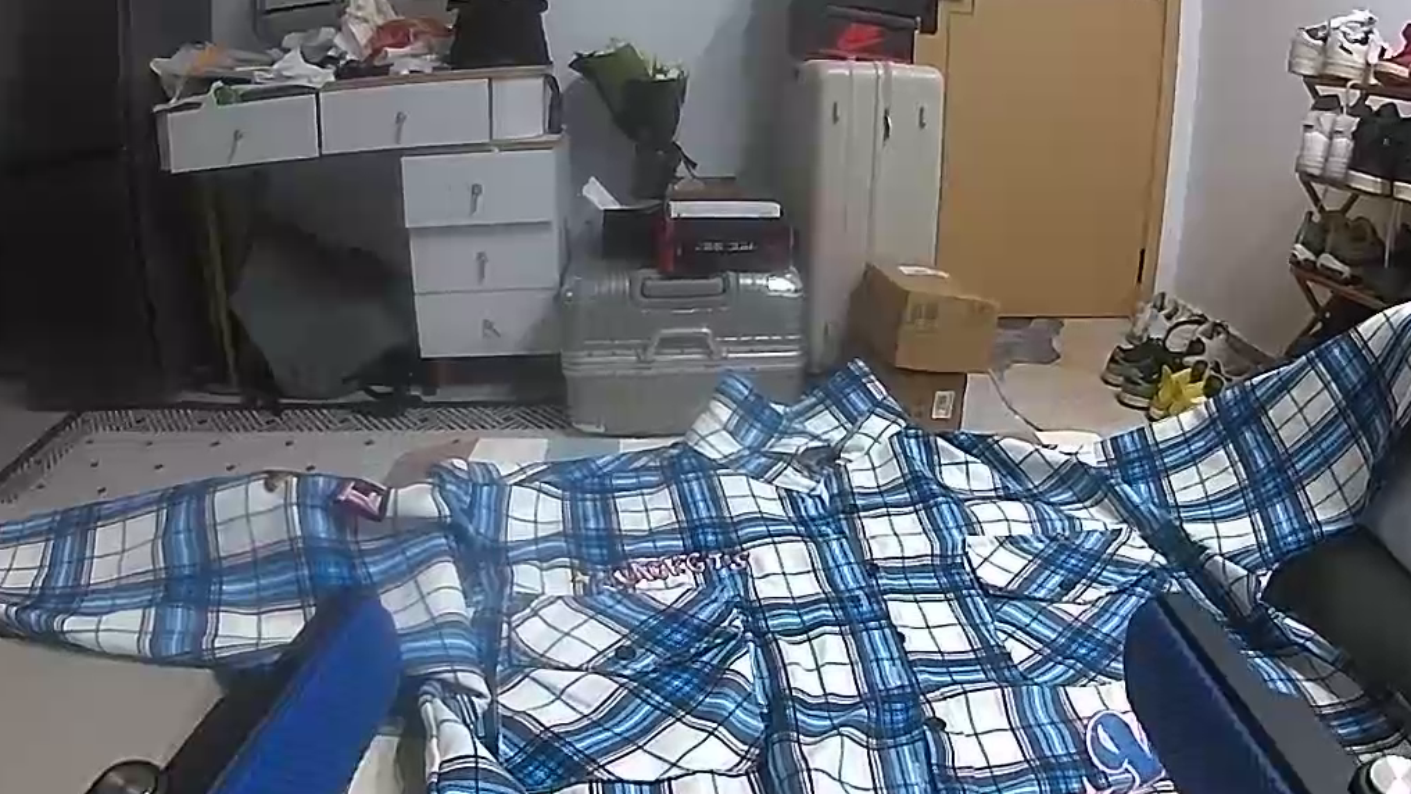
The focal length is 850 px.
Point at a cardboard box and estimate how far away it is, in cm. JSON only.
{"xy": [916, 317], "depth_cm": 142.3}
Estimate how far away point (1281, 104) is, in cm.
168.0
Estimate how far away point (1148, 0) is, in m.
1.969
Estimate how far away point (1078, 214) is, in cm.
215.2
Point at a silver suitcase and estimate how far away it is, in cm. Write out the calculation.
Pixel: (647, 342)
Opposite edges: (562, 345), (804, 345)
Apparent size = 804 - 562 = 242 px
Real size ≈ 43.6 cm
Distance = focal length * real size / apparent size = 850 * 43.6 / 242 = 153.1 cm
